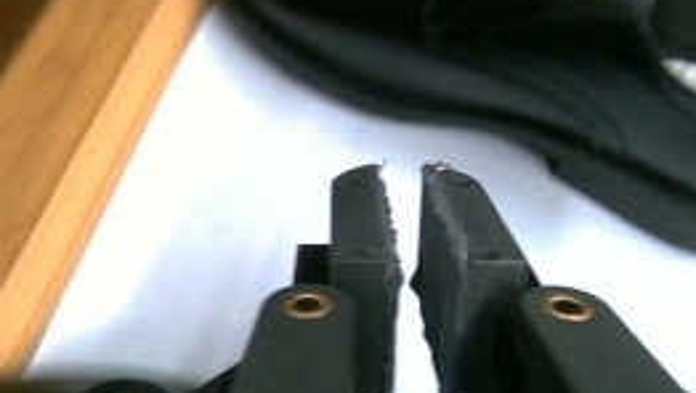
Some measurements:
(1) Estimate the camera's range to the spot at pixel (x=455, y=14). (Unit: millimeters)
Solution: Somewhere near 215 millimeters.
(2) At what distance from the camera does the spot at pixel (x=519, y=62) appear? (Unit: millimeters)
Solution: Roughly 209 millimeters.
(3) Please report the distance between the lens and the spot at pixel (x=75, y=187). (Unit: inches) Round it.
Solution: Maybe 10 inches.
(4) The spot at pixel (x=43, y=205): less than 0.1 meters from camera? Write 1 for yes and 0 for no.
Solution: 0
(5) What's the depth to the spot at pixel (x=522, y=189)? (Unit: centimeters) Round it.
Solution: The camera is 25 centimeters from the spot at pixel (x=522, y=189).
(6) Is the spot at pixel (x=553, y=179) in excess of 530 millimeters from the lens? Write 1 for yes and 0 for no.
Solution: 0
